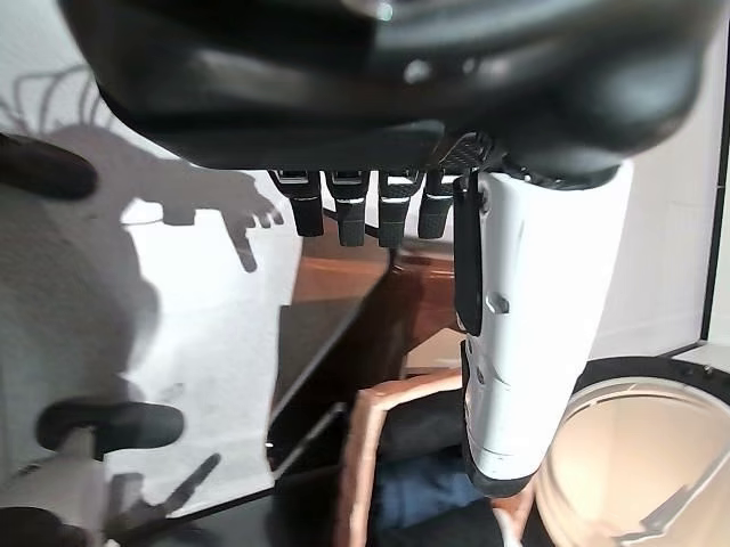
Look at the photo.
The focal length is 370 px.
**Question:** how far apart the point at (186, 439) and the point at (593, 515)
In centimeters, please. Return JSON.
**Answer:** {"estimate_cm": 58.3}

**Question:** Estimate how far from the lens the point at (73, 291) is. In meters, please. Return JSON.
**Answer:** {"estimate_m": 0.483}

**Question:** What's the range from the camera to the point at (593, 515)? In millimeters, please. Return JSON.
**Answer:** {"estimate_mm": 484}

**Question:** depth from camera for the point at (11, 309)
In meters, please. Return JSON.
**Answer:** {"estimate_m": 0.457}

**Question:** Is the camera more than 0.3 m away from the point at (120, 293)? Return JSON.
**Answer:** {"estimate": true}

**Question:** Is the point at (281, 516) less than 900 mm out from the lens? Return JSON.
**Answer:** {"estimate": true}

